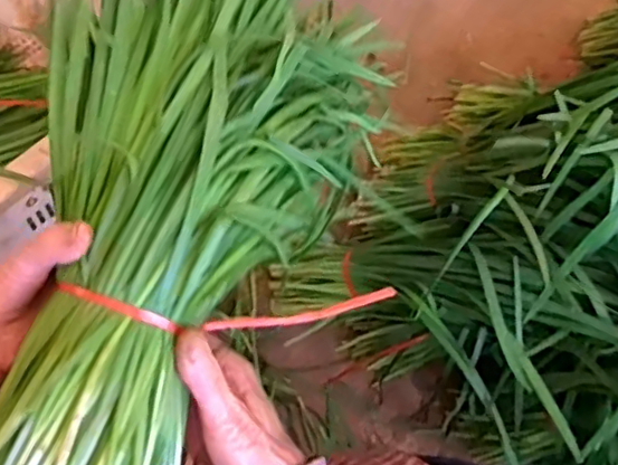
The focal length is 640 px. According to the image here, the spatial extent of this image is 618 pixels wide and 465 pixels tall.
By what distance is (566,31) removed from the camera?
1.080m

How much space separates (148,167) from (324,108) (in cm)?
12.3

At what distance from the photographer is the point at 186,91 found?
1.132ft

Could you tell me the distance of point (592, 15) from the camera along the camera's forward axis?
1100 millimetres

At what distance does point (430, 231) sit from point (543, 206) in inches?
5.58

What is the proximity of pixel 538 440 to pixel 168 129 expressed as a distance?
0.574 meters

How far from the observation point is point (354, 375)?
833 mm

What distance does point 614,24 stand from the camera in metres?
1.027

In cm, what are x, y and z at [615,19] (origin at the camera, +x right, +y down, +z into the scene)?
(46.4, -33.3, 103.0)

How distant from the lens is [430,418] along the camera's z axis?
2.714 feet

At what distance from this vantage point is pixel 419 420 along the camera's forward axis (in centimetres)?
82.5

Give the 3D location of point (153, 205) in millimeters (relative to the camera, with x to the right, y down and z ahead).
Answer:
(-82, -15, 326)

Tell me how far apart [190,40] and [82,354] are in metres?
0.183

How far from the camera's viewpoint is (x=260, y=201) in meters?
0.364

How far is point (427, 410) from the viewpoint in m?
0.828

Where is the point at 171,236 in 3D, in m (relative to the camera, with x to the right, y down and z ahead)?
(-0.071, 0.001, 0.320)
